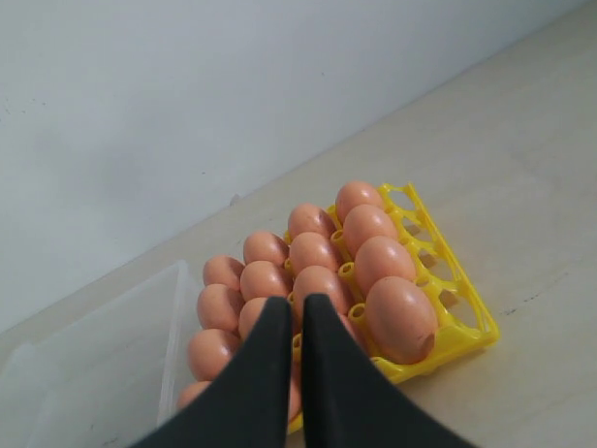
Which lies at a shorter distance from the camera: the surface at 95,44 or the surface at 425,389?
surface at 425,389
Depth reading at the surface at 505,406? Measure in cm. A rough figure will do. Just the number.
28
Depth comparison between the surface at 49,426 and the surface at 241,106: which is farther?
surface at 241,106
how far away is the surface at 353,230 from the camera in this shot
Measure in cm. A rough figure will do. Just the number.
37
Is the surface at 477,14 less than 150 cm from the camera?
Yes.
